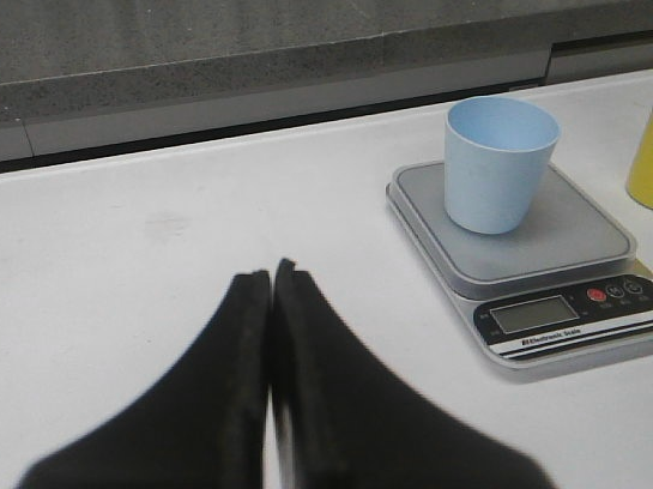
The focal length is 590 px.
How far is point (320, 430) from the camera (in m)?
0.066
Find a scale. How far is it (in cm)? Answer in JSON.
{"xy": [580, 227], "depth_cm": 44.8}
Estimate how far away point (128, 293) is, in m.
0.460
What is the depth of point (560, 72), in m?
0.720
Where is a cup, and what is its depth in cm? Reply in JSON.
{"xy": [497, 162], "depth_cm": 40.1}
